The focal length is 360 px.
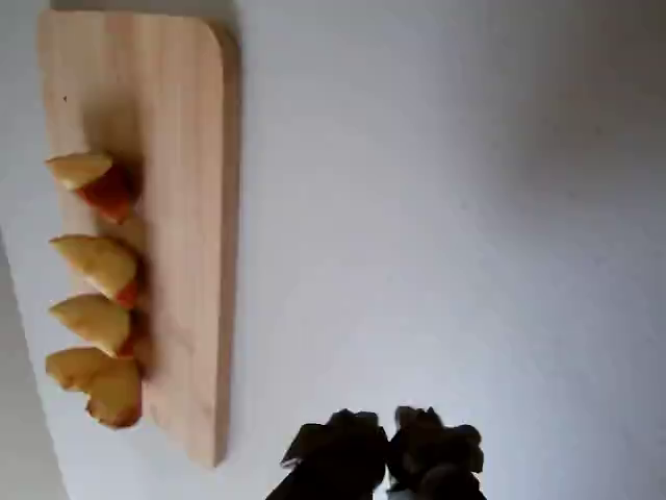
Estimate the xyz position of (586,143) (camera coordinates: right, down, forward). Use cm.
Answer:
(7.0, -3.2, 8.9)

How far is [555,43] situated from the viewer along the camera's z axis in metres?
0.086

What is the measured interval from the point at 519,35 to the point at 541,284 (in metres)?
0.066

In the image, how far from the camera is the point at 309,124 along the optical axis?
12.9 centimetres

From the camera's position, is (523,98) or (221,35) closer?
(523,98)

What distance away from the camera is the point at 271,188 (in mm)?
148

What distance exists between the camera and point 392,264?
128 millimetres

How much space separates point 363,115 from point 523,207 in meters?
0.056

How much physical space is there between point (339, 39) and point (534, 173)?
7.1 centimetres

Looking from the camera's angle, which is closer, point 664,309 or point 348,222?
point 664,309

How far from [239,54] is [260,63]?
10mm

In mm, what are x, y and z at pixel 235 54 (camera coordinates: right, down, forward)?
(-25, -82, 135)

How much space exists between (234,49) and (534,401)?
16.0 cm

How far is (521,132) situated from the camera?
9.6 centimetres

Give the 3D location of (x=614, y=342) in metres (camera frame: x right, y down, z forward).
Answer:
(0.085, 0.019, 0.098)

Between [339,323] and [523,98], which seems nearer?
[523,98]

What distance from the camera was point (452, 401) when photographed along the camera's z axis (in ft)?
0.431

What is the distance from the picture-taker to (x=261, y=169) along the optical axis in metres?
0.148

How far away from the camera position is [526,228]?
0.102 meters

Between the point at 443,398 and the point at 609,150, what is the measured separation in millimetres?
92

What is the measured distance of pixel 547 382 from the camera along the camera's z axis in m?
0.111
